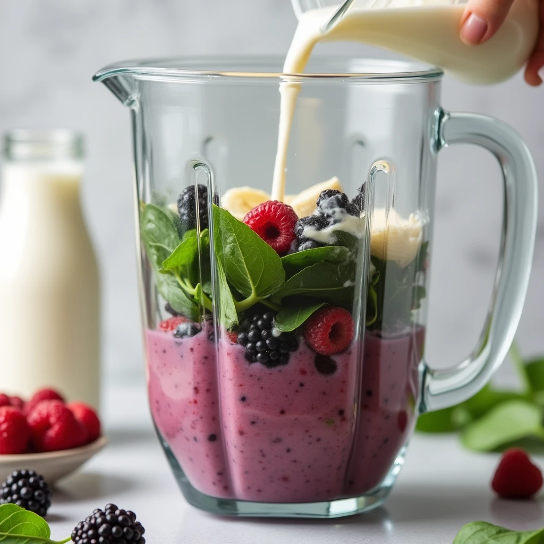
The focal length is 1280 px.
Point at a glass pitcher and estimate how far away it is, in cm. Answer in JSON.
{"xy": [307, 280], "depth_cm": 52.1}
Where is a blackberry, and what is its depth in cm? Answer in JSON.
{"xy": [266, 342], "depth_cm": 52.6}
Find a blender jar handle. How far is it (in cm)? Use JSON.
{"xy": [508, 257], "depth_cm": 58.2}
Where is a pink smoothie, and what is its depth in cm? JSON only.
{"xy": [282, 416], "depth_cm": 53.9}
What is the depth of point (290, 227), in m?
0.522
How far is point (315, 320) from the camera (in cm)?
52.6
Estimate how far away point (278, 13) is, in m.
0.834
